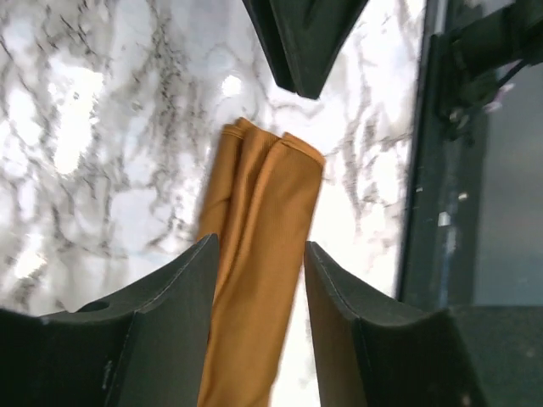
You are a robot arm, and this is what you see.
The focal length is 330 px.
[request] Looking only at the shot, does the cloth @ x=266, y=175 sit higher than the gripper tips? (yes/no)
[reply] yes
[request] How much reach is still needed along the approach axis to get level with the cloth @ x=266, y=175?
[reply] approximately 3.7 in
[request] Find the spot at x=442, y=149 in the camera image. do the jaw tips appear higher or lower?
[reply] lower
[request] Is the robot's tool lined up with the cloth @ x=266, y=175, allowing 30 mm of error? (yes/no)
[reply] no
